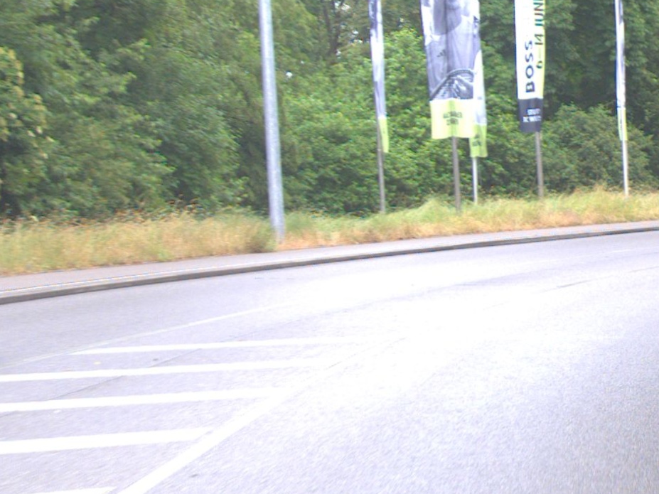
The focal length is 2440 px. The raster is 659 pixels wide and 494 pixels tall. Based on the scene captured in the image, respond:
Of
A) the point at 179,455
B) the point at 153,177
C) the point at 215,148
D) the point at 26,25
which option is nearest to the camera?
the point at 179,455

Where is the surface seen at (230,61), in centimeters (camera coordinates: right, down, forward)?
(-234, -437, 5797)

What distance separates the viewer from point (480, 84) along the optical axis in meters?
63.8

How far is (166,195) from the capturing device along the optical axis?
177 ft

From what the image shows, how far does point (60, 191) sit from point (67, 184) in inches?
13.8

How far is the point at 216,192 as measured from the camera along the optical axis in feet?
191

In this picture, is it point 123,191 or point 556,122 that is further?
point 556,122

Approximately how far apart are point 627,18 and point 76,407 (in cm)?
6338

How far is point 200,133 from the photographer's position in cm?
5753

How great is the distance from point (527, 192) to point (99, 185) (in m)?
28.3

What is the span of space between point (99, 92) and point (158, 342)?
2520 cm

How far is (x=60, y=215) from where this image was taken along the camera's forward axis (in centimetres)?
4569

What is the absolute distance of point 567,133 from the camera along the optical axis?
76.7m

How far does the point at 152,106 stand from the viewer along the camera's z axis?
51.7m

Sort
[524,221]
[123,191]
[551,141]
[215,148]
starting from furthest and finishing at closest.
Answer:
[551,141] > [524,221] > [215,148] > [123,191]

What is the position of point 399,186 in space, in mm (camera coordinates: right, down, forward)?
(1989, -1694, 68583)

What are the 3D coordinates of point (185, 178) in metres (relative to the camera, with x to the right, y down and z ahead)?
(-3.35, -1.60, 56.81)

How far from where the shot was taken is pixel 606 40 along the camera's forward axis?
3112 inches

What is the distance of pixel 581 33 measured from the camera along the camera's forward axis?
77545 mm

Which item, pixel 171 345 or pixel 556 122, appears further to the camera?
pixel 556 122

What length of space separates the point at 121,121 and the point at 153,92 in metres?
7.66

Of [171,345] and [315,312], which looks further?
[315,312]

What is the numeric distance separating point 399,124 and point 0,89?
26111 mm
